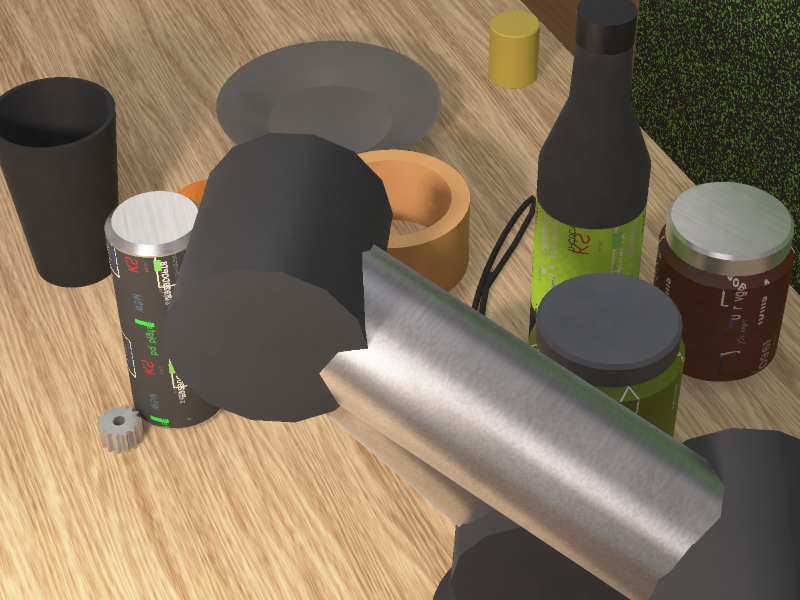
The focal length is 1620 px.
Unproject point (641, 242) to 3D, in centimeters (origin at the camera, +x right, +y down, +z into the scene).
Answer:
(13.2, -3.2, 88.9)

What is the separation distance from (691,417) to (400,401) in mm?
350

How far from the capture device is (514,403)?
0.599 meters

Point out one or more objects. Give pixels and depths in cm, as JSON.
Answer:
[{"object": "cylinder", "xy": [513, 49], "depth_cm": 114.1}, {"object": "can", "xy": [144, 300], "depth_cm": 84.4}]

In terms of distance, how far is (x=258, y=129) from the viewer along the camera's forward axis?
1.117 metres

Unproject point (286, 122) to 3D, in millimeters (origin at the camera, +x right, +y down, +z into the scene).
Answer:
(-79, -123, 1129)

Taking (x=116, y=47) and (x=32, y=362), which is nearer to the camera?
(x=32, y=362)

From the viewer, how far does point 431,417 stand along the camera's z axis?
0.604 m

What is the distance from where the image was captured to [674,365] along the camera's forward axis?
0.780 m

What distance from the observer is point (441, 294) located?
62.5cm

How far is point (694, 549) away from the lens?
1.908 ft

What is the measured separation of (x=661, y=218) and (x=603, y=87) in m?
0.248

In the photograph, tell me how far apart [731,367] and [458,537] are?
0.283 m

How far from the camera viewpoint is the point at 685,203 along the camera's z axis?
907 mm

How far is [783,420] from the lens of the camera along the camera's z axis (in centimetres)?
91.2

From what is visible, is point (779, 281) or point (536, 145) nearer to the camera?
point (779, 281)

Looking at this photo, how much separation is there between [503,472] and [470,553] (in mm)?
91

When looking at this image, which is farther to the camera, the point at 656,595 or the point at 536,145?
the point at 536,145
